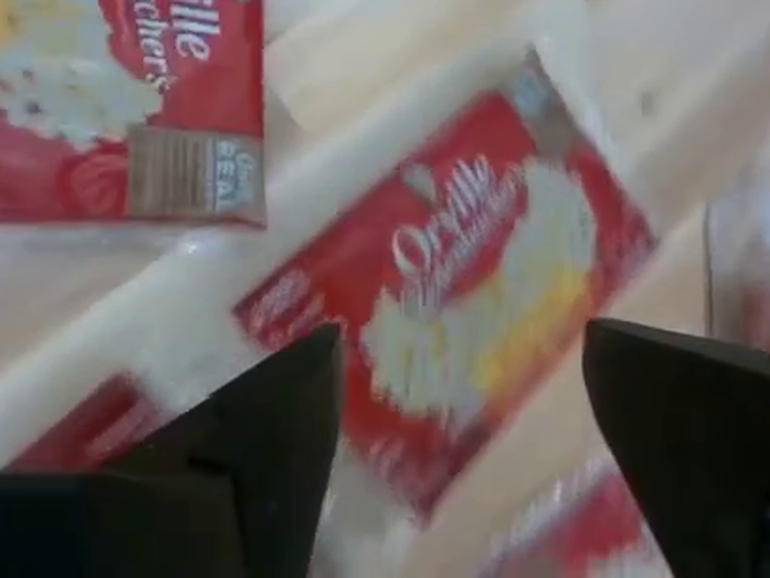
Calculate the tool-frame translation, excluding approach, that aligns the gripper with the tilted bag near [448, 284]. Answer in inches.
0.2 inches right; 1.4 inches down
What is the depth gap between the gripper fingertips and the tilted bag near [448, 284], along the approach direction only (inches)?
4.4 inches
